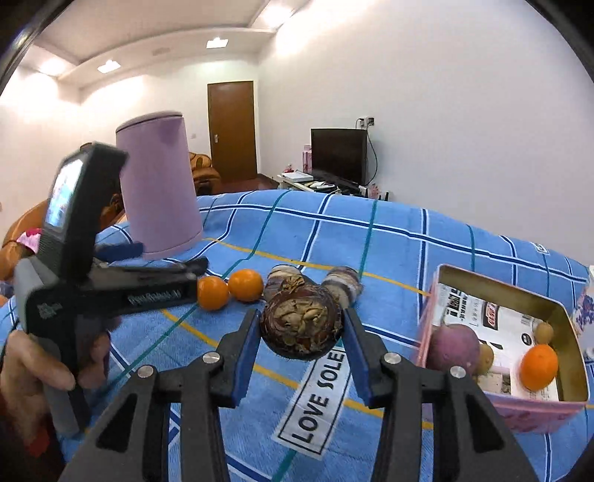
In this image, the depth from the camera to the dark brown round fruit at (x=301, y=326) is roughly 10.2 centimetres.
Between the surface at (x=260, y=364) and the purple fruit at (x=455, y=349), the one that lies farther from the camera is the surface at (x=260, y=364).
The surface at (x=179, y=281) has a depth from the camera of 13.0 centimetres.
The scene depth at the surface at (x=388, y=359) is 7.2 centimetres.
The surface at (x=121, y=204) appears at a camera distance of 252.5 centimetres.
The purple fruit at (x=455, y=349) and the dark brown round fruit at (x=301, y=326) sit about 11.2 centimetres from each other.
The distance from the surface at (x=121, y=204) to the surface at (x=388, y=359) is 370.4 centimetres.
